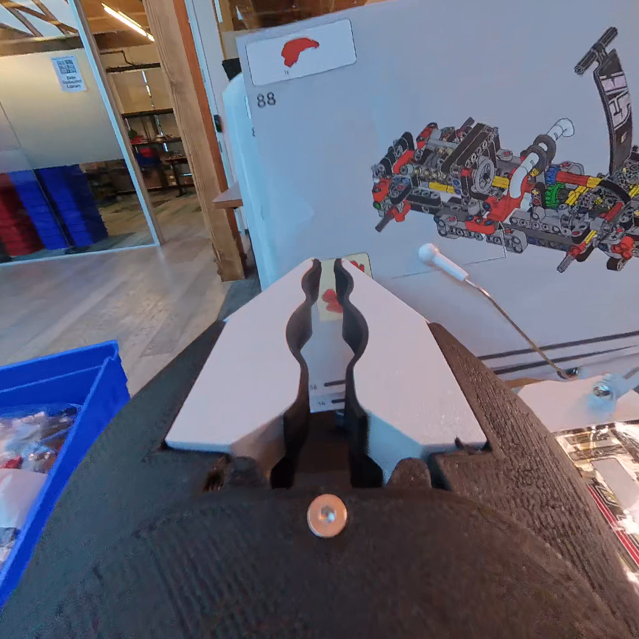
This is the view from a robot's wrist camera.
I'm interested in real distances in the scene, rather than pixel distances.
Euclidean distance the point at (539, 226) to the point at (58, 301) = 3.2 metres
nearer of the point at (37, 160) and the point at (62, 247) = the point at (37, 160)
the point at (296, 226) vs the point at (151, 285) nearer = the point at (296, 226)
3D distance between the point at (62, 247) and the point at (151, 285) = 2.3 metres
